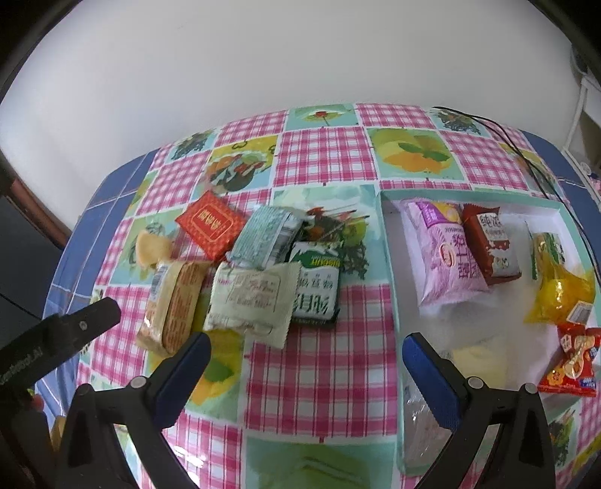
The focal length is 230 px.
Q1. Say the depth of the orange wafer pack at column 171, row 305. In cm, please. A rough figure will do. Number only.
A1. 18

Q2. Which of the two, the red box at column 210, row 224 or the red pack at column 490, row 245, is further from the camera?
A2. red box

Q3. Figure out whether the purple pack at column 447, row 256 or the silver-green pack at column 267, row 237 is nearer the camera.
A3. purple pack

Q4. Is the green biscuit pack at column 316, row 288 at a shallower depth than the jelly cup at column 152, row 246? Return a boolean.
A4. true

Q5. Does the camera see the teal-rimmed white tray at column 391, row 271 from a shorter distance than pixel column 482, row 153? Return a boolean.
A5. true

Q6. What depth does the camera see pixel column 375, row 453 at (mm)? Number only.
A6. 123

